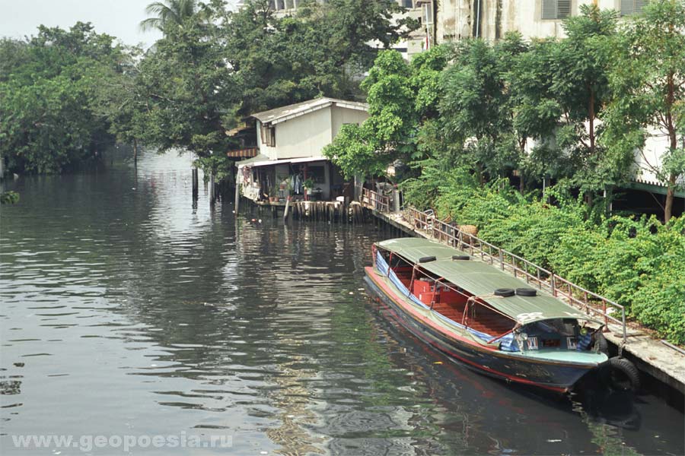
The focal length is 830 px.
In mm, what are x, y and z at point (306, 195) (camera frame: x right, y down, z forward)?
(-2564, -2294, 59094)

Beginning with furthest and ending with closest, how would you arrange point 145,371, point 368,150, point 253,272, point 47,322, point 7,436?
1. point 368,150
2. point 253,272
3. point 47,322
4. point 145,371
5. point 7,436

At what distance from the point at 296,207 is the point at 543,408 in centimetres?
3706

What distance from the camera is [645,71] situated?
28156mm

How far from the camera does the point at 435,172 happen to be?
151 feet

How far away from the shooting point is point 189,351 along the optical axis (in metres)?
27.1

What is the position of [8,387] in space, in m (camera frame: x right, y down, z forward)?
(-9.52, 4.57, 23.78)

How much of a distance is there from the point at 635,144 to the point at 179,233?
3161cm

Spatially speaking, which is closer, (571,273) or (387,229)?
(571,273)

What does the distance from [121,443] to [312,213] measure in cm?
3744

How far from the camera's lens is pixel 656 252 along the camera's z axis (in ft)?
80.1

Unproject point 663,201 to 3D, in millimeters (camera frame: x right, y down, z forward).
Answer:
(13257, -1085, 34438)

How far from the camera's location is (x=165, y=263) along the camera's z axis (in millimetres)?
42406

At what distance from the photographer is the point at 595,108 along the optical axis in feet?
113

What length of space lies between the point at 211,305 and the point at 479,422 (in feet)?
50.4

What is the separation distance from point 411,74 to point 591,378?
3183 cm

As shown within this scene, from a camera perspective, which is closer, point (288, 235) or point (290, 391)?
point (290, 391)

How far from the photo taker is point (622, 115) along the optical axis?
28984 mm

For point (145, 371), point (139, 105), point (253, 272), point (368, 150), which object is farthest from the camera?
point (139, 105)

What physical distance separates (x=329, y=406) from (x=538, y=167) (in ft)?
56.2

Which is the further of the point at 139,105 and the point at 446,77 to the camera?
the point at 139,105

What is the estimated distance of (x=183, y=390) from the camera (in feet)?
76.5

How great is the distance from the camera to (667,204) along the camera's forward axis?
1148 inches
